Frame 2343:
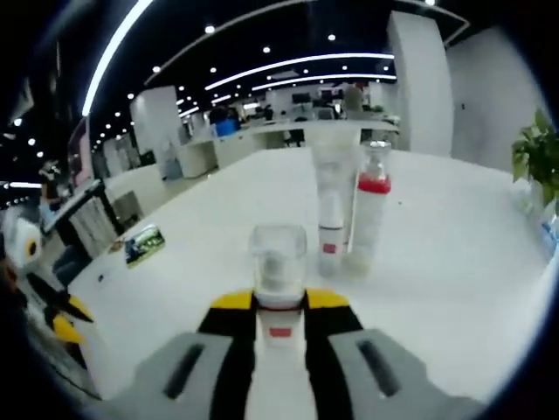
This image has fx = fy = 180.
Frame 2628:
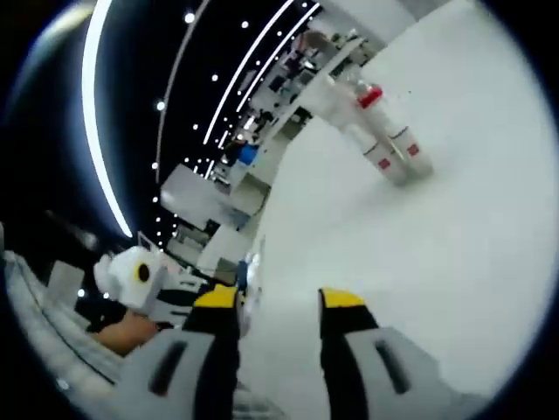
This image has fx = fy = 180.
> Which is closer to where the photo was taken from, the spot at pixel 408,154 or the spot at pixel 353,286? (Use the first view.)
The spot at pixel 353,286.
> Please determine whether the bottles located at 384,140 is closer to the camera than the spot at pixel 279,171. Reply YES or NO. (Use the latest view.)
YES.
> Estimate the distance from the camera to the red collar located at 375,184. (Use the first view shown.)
Approx. 16.8 cm.
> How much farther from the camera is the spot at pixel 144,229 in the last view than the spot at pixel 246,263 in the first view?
399.5 cm.
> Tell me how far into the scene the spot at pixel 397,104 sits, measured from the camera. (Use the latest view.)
Approx. 30.2 cm.
